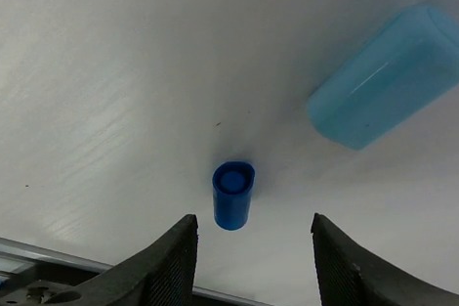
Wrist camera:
Q: In 'the small dark blue cap seen at <232, 179> is ___ the camera than the pale blue tube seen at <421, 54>', which phrase, farther from or closer to, would make the sentence right?
A: farther from
Q: Putting the pale blue tube and the small dark blue cap seen at <232, 179> in a lunchbox without changing their sideways order in the image, on which side does the pale blue tube end up: left or right?
A: right
Q: Would a coin placed midway between the pale blue tube and the small dark blue cap seen at <232, 179> be on the right of the small dark blue cap seen at <232, 179> in the photo?
A: yes
Q: If you scatter-plot the objects' pixel coordinates on matplotlib's default y-up axes without inverting them, which of the small dark blue cap seen at <232, 179> or the pale blue tube is plotted higher?
A: the small dark blue cap
Q: Measuring in pixels up from the bottom edge of the photo, is the small dark blue cap seen at <232, 179> at a greater height than the pale blue tube?
A: no
Q: To make 'the pale blue tube is ___ the camera than the small dark blue cap seen at <232, 179>' true, which would you put in the blank, farther from or closer to?
A: closer to
